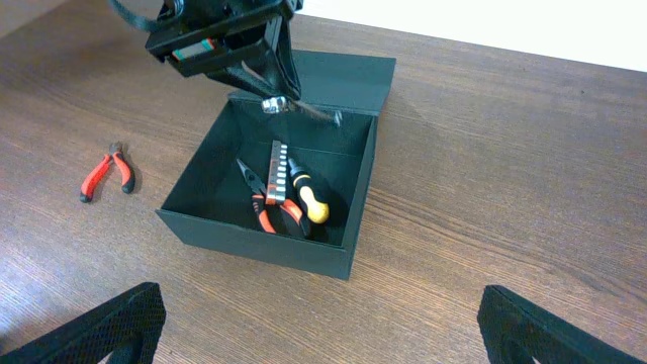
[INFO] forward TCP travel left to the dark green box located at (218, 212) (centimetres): 29.5
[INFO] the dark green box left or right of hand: left
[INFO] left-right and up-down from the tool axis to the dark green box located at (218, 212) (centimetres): left 13.3, then down 14.2
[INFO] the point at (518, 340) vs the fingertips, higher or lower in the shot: lower
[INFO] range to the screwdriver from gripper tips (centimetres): 29.1
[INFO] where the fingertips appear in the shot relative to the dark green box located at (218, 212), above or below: below
